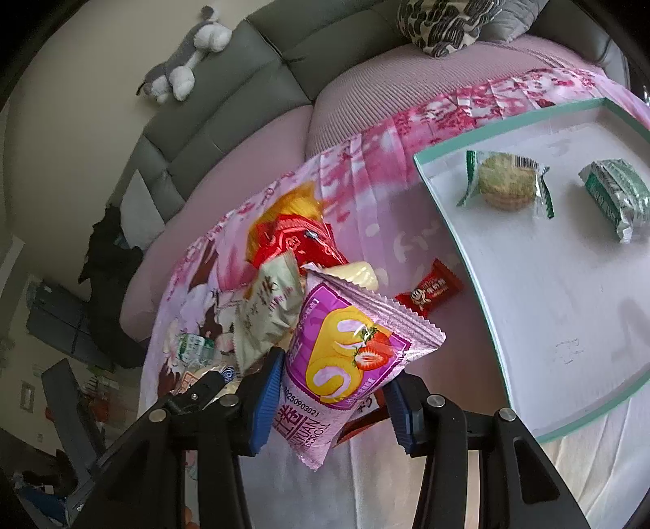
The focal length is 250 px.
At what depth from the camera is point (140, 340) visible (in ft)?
3.53

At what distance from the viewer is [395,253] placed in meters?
0.19

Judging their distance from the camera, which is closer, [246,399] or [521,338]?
[246,399]

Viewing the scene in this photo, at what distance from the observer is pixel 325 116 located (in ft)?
1.48

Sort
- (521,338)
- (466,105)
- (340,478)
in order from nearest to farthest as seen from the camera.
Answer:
(521,338) < (340,478) < (466,105)

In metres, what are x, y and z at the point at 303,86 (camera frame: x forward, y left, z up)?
(0.693, 0.095, 0.735)

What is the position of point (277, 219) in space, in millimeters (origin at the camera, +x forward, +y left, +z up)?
(202, 44, 57)

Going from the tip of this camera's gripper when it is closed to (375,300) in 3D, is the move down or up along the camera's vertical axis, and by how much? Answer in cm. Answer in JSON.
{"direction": "up", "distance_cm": 3.2}

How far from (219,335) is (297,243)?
0.17 metres

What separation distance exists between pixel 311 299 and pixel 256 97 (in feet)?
3.26

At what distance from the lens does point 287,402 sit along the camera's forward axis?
97 millimetres

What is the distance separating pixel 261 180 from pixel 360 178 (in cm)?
31.3

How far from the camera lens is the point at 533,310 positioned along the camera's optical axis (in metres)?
0.11

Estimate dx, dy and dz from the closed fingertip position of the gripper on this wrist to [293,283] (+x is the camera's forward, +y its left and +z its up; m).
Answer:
(0.026, 0.024, 0.039)

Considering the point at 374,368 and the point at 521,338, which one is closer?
the point at 374,368

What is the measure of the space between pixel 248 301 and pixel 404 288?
0.12 m

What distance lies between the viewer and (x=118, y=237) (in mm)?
1093

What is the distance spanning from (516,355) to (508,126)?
0.659 ft

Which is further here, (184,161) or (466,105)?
(184,161)

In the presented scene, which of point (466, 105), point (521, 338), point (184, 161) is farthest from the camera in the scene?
point (184, 161)

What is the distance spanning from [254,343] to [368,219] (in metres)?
0.15

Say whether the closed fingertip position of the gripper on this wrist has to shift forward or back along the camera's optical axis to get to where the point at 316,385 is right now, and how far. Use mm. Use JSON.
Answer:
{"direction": "back", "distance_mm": 40}

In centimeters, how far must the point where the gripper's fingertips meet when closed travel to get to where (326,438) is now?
4.4

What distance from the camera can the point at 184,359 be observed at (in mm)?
278

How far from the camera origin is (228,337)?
0.28 m

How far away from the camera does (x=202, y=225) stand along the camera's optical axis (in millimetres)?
581

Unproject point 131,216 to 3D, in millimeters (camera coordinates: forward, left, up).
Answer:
(1010, 1086, 390)
